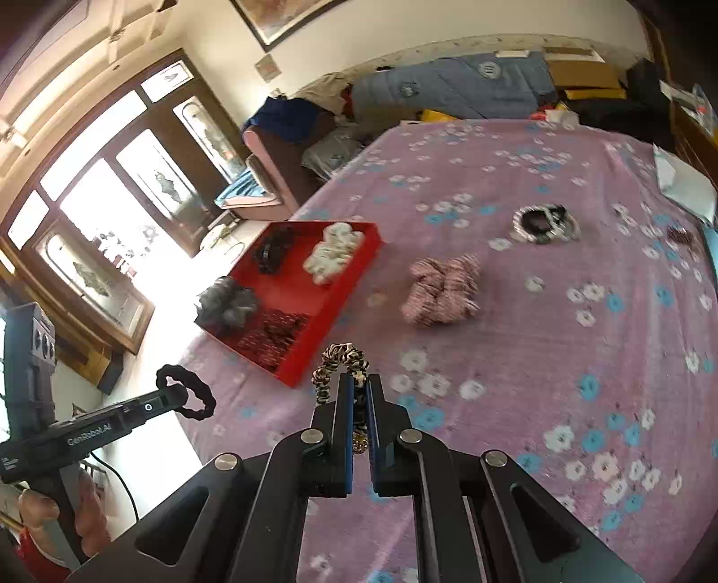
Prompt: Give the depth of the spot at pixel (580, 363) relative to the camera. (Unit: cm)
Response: 17.8 centimetres.

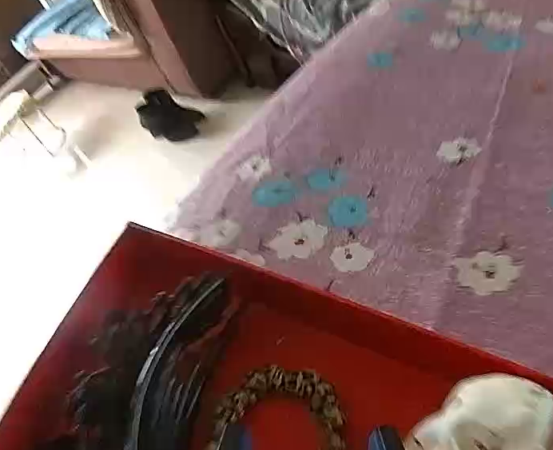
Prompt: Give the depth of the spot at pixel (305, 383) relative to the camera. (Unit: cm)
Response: 17.6 centimetres.

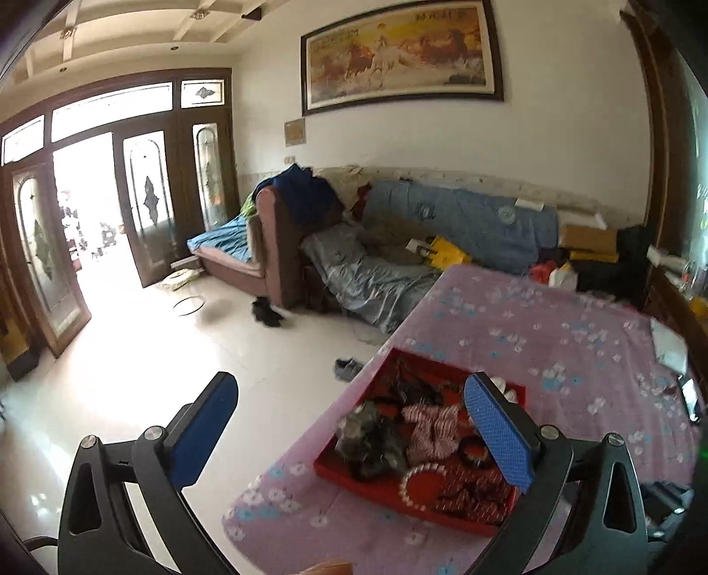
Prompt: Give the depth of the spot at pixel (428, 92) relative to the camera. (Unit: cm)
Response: 158.4 centimetres.

